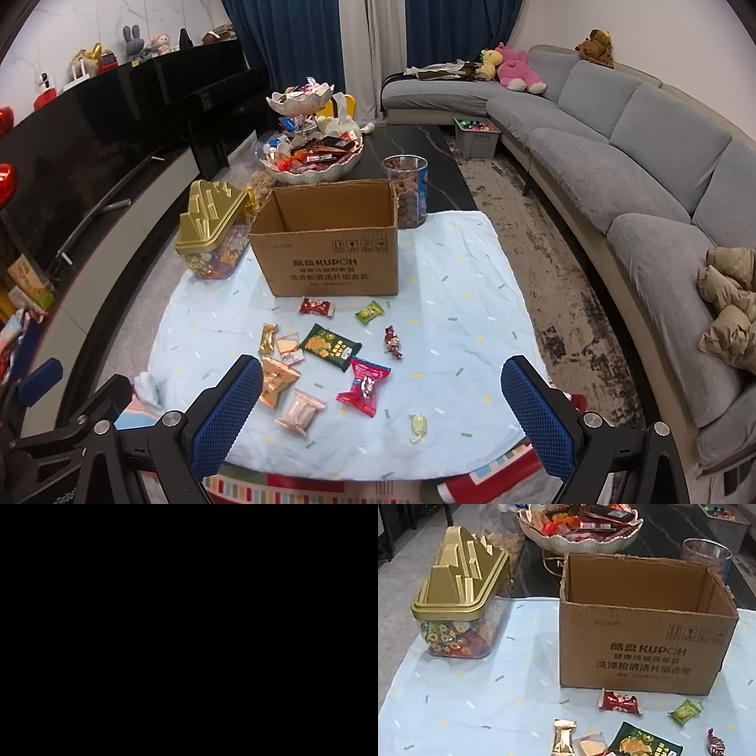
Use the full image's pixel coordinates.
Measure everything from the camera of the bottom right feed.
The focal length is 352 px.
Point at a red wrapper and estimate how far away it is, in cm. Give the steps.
Pixel: (619, 702)
Edge pixels: (601, 699), (638, 705)
Apparent size = sqrt((638 - 601)^2 + (705 - 699)^2) = 37 px
Physical size: about 5.2 cm
Depth = focal length * physical size / apparent size = 352 * 5.2 / 37 = 49.5 cm
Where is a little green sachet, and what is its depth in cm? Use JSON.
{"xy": [685, 712], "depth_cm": 47.0}
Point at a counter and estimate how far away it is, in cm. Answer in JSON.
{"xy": [455, 741], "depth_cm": 45.7}
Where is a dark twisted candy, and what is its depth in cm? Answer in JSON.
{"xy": [718, 747], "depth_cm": 42.4}
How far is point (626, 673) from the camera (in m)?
0.487
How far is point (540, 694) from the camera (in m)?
0.517
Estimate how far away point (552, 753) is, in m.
0.440
